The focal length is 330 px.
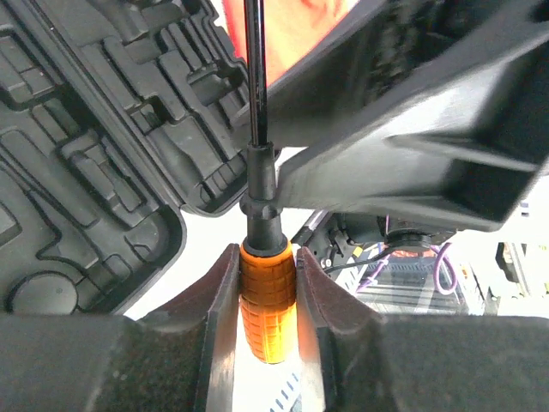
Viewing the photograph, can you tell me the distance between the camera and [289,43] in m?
0.41

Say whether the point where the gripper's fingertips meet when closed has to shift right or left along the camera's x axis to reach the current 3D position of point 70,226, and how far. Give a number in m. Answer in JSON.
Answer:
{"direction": "left", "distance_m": 0.138}

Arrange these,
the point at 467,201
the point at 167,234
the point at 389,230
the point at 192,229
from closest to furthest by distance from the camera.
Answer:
the point at 467,201 < the point at 167,234 < the point at 192,229 < the point at 389,230

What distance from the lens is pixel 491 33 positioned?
82 millimetres

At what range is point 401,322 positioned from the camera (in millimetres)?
34

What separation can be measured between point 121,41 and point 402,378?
313 mm

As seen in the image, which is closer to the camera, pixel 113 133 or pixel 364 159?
pixel 364 159

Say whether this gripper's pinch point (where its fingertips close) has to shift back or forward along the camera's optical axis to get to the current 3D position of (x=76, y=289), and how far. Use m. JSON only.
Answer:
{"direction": "forward", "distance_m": 0.078}

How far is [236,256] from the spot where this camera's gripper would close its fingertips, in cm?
2.4

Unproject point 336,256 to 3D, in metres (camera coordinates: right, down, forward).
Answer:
(0.080, 0.061, 0.444)

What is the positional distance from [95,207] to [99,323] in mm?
244

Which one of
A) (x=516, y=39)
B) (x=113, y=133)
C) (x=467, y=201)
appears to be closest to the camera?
(x=516, y=39)

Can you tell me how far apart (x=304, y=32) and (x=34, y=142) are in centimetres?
34.6

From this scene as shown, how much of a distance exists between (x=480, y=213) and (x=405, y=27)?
7.2cm

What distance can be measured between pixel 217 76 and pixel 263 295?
262mm

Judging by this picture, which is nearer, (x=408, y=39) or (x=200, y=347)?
(x=200, y=347)

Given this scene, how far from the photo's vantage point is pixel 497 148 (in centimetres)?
10.4

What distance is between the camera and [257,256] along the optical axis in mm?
125

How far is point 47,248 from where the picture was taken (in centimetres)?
22.0

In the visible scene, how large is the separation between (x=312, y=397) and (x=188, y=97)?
27.7 cm

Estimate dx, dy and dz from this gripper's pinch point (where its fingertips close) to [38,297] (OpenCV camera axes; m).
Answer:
(-0.149, 0.037, 0.062)

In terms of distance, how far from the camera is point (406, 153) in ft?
0.32

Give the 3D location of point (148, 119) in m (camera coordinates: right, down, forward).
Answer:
(-0.108, -0.077, 0.282)

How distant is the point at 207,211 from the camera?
0.30 m

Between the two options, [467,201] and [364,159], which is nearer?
[364,159]

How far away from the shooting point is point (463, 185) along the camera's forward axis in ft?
0.38

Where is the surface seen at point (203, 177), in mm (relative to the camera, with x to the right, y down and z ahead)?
(-68, -31, 312)
